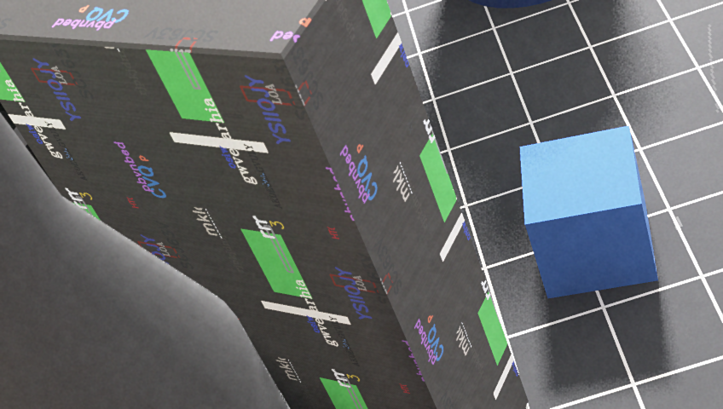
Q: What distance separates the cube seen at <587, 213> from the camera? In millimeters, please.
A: 361 mm
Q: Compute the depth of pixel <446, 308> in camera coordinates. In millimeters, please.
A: 308 mm
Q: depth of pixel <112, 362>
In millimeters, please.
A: 191 mm
